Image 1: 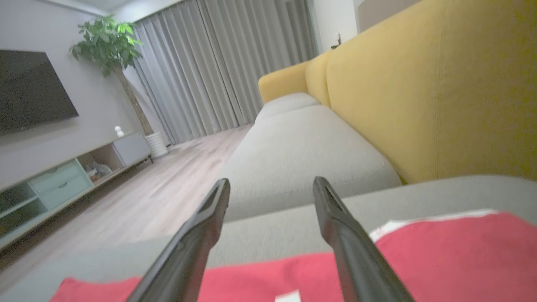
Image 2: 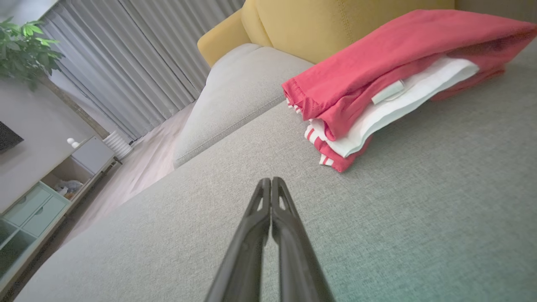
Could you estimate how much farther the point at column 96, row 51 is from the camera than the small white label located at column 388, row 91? 2.76 m
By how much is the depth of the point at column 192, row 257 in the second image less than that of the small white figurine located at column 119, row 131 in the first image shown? 2.47 m
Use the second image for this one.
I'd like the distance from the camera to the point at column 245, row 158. 0.29 m
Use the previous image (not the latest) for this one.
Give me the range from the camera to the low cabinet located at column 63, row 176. 1.76 m
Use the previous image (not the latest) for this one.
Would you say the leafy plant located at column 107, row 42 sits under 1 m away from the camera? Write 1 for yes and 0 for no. 0
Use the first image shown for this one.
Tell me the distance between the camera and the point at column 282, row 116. 1.32 m
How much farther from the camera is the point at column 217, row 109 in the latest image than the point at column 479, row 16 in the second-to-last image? 0.34 m
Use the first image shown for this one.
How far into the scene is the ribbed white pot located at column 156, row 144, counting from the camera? 3.11 m
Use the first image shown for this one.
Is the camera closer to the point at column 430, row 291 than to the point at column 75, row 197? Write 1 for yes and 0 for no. 1
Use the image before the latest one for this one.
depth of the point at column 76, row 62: 2.43 m
